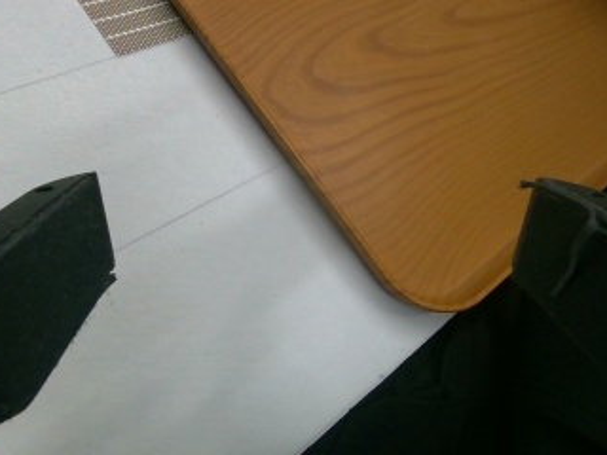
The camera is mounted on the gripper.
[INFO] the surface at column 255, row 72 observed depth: 8.6 inches
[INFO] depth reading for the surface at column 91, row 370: 5.8 inches
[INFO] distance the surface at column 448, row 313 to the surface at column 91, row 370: 6.1 inches
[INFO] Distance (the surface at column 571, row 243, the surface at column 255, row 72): 7.1 inches
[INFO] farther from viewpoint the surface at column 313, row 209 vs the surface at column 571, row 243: the surface at column 313, row 209
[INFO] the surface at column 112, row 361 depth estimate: 5.9 inches
